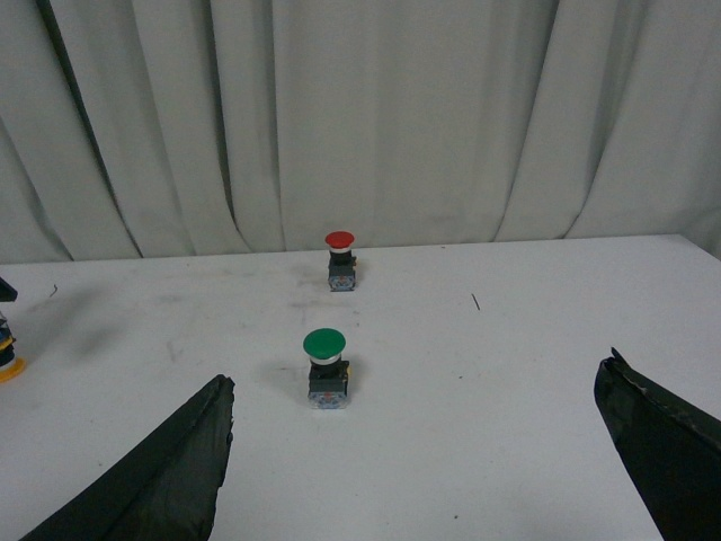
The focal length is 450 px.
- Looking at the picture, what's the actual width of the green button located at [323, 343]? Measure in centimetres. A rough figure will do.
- 4 centimeters
